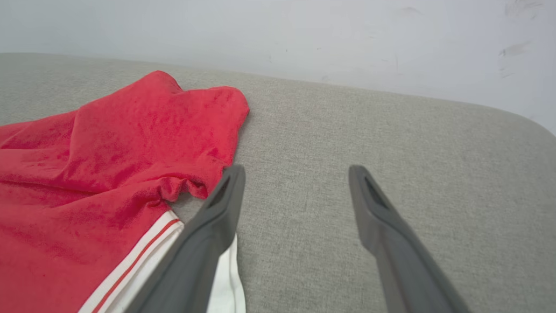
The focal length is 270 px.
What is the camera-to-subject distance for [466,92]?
1.720ft

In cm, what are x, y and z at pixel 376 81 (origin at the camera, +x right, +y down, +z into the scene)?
(21.4, -16.4, 56.3)

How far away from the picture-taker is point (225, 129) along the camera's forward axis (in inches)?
11.50

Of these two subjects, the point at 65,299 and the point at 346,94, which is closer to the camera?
the point at 65,299

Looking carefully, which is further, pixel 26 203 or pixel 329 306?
pixel 26 203

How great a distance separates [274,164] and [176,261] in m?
0.204

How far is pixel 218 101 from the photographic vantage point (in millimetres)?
332

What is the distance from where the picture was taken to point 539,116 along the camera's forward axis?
512 mm

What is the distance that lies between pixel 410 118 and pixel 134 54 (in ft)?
2.195

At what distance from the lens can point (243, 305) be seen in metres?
0.181

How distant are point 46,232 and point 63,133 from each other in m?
0.127

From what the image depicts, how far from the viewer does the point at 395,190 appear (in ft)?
0.809

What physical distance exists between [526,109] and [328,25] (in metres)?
0.452

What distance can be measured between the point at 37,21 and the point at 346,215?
91.9 centimetres

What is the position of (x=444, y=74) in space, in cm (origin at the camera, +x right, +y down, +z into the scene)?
(33.9, -16.7, 51.4)

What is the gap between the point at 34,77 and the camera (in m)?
0.437

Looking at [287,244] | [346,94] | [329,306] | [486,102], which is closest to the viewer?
[329,306]

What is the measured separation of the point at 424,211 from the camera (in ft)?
0.757

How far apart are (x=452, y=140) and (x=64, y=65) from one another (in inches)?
24.69

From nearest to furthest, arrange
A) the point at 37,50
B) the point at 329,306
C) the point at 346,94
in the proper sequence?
the point at 329,306 → the point at 346,94 → the point at 37,50

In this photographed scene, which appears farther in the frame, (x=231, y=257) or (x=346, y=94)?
(x=346, y=94)

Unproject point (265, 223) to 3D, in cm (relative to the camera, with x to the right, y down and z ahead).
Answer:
(-1.0, 5.7, 22.4)

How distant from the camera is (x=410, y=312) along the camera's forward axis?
0.191 feet
